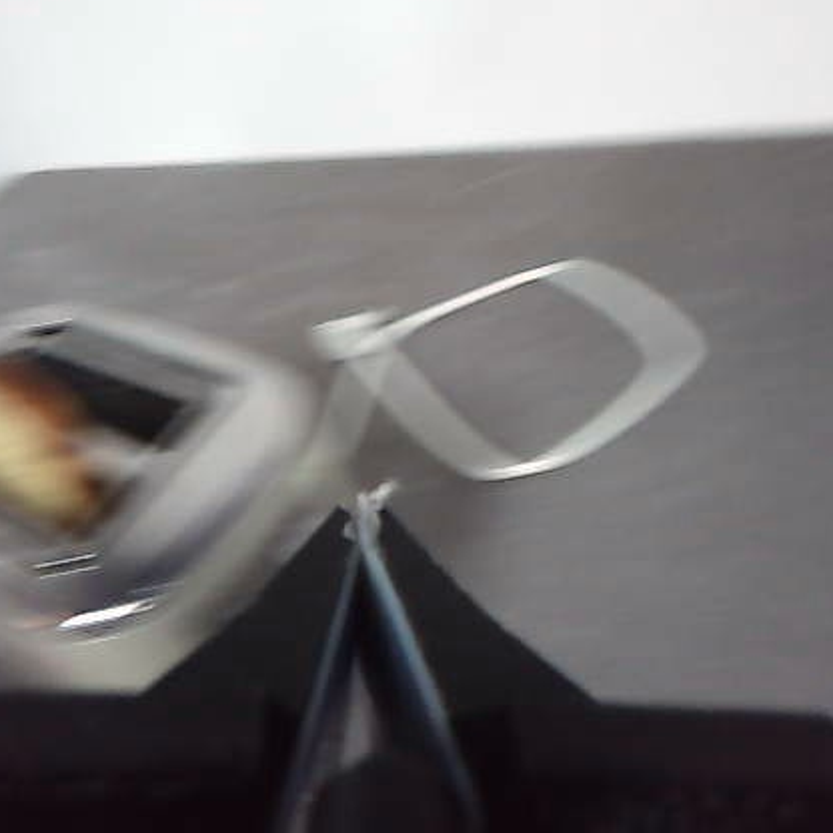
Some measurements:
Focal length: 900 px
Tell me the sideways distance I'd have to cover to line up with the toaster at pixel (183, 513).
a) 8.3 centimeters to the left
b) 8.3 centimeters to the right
a) 8.3 centimeters to the left
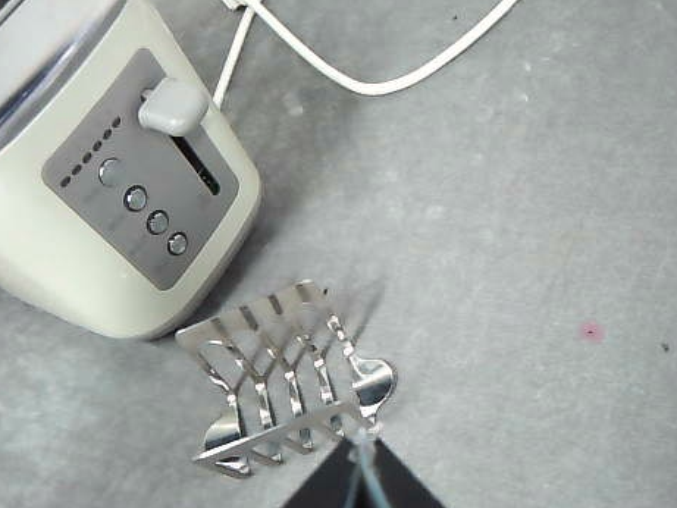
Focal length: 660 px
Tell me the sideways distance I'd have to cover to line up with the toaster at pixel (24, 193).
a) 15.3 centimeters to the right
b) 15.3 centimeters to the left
b) 15.3 centimeters to the left
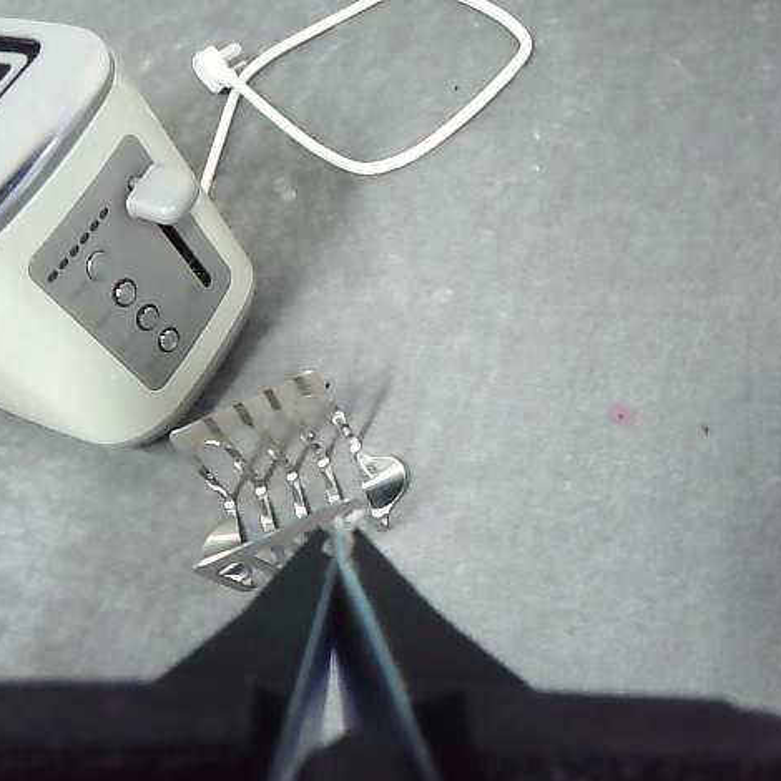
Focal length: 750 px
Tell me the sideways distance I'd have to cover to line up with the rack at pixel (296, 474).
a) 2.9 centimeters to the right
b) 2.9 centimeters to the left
b) 2.9 centimeters to the left
